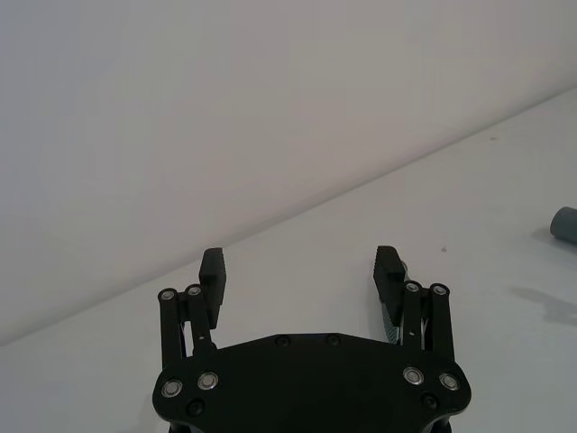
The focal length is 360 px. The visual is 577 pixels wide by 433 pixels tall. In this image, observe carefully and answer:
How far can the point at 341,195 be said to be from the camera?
464mm

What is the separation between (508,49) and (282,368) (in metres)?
0.62

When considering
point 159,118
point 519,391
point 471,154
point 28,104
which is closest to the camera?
point 519,391

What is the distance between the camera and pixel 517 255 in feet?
1.06

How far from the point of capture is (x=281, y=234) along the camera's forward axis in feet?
1.33

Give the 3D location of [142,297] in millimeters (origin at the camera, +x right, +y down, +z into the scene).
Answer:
(-144, 79, 352)

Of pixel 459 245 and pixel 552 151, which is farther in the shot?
pixel 552 151

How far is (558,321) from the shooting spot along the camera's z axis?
258mm

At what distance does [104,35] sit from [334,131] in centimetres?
26.0

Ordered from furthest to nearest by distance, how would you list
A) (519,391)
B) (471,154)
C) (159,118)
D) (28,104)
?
1. (471,154)
2. (159,118)
3. (28,104)
4. (519,391)

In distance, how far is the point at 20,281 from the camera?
1.032 feet

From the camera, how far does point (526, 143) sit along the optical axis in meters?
0.53

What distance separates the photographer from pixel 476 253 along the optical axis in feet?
1.09

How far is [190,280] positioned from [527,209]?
36.9 centimetres

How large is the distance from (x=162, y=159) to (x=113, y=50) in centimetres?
9.9

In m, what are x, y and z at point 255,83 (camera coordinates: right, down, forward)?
(-0.032, -0.134, 0.354)

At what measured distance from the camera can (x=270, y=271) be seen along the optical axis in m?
0.35

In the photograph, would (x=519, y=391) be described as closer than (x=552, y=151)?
Yes

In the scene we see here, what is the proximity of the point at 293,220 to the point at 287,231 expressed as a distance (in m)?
0.02

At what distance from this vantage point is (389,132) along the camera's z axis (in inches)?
19.25

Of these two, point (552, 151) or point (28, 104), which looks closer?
point (28, 104)

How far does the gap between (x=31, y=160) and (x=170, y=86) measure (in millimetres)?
128

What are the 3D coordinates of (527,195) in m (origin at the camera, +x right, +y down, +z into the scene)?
(0.278, -0.026, 0.407)
